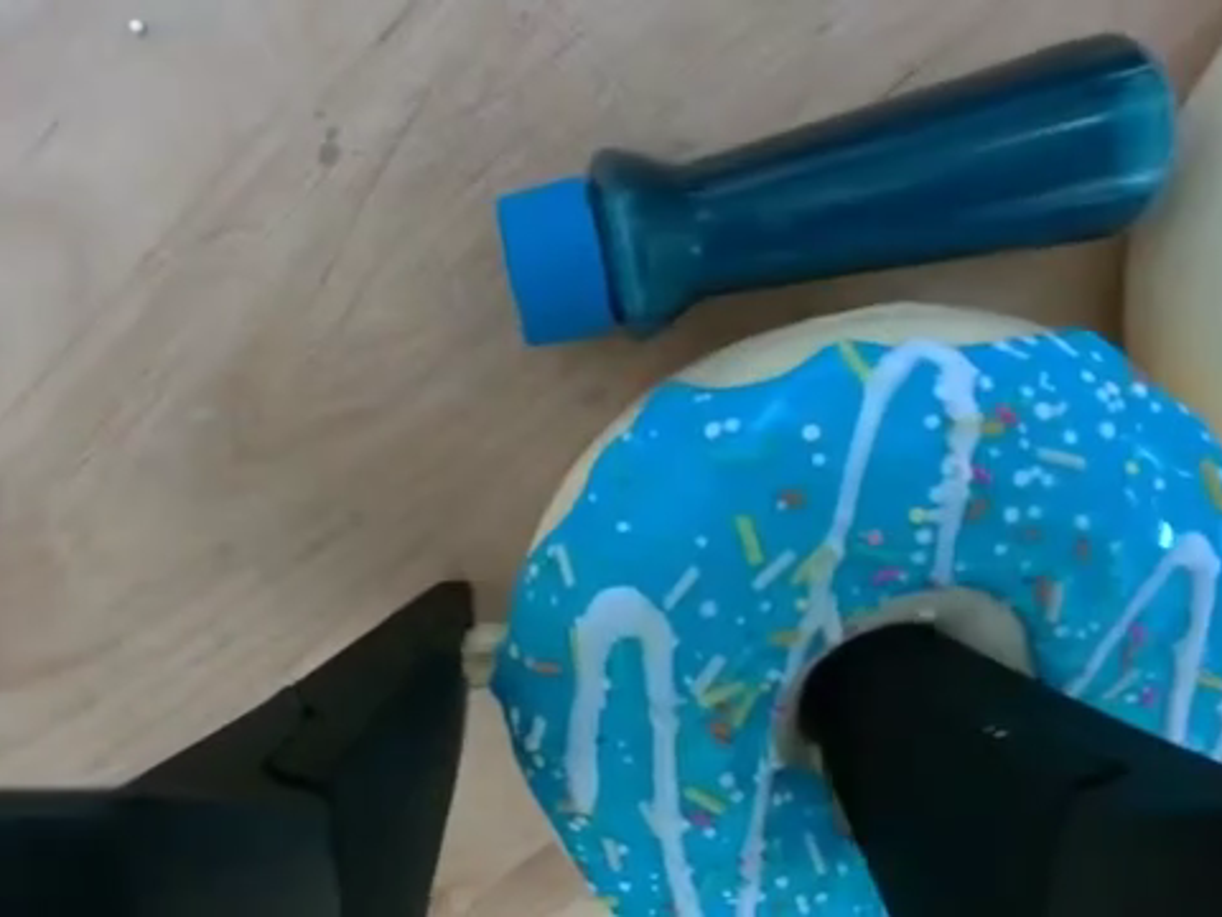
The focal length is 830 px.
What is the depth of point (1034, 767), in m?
0.062
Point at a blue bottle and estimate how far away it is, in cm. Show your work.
Location: (854, 192)
Endpoints: (508, 272), (1171, 119)
Apparent size = √((1171 - 508)² + (272 - 119)²) = 680 px
True size ≈ 6.7 cm
Depth = focal length × true size / apparent size = 830 × 6.7 / 680 = 8.2 cm
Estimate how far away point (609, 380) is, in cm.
10.3
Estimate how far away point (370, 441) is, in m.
0.105
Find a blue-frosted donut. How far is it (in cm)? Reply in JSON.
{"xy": [879, 510], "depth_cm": 7.6}
